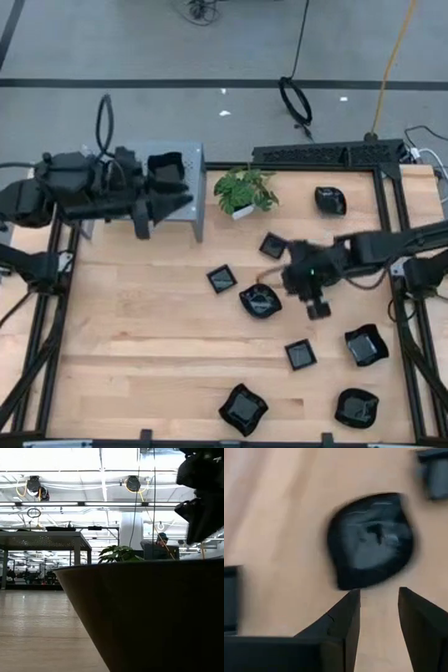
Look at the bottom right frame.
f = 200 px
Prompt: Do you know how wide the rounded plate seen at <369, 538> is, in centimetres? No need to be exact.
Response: 9 centimetres

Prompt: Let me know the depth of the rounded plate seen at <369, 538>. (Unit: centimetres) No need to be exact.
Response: 20 centimetres

